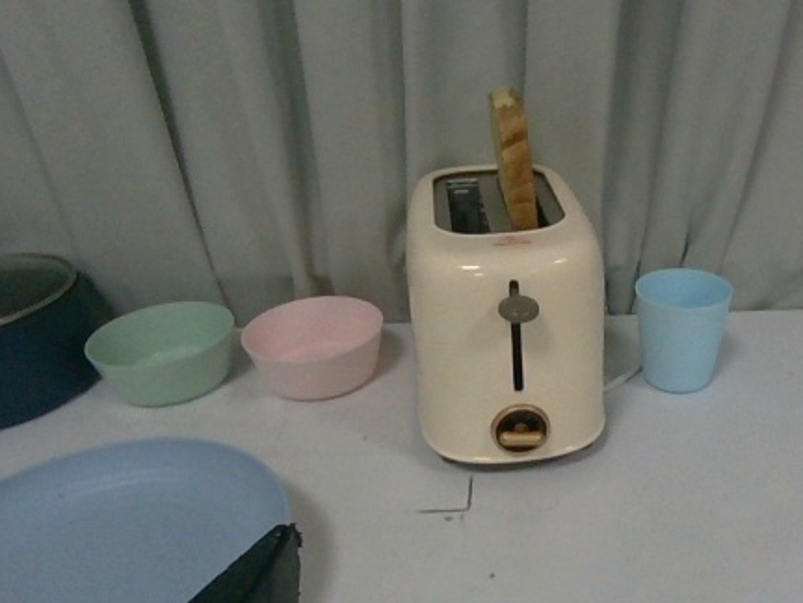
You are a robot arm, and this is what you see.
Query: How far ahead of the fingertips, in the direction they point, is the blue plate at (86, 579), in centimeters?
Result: 23.8
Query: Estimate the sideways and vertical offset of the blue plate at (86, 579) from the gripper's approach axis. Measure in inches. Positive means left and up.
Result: 10.4, -10.3
